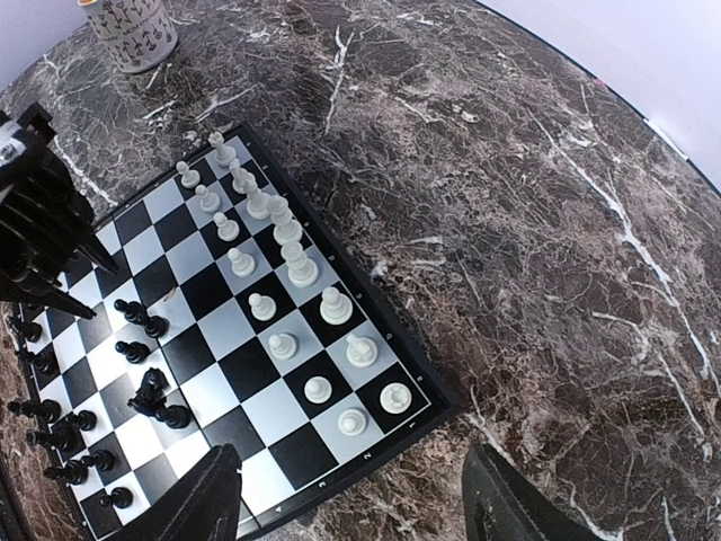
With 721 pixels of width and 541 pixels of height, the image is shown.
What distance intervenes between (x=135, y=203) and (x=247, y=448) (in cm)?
21.5

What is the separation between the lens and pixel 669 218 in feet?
0.851

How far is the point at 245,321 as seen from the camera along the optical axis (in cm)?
24.1

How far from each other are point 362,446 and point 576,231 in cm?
22.0

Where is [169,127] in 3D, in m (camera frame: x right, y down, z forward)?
(-0.180, -0.143, 0.339)

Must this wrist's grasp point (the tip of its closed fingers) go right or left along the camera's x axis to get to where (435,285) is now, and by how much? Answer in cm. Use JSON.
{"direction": "right", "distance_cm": 5.7}

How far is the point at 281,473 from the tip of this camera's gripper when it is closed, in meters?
0.137

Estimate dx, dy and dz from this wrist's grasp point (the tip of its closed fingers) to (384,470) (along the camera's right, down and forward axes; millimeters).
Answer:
(21, 71, 122)

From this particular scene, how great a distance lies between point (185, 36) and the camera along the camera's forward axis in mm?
406

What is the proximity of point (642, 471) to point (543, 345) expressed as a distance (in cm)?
12.6

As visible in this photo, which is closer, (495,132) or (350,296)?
(350,296)

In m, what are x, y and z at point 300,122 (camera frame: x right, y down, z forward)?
(-0.044, -0.131, 0.322)

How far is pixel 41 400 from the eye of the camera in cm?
22.9

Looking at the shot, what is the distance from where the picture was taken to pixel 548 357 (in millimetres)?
232

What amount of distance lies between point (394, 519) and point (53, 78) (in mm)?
706

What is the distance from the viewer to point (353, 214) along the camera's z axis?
0.283m

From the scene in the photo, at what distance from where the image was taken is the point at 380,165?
0.298 meters

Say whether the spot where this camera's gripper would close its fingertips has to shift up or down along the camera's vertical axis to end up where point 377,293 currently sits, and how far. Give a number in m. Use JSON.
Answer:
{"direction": "up", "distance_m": 0.038}

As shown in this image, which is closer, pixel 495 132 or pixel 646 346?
pixel 646 346

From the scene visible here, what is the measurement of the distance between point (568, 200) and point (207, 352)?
29.1cm

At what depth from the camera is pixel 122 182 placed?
32.0 cm

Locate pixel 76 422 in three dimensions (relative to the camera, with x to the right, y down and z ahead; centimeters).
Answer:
(-18.9, 10.4, 20.6)

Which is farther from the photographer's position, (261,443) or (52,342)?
(52,342)

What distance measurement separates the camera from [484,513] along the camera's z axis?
7.9 cm

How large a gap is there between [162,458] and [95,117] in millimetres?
387
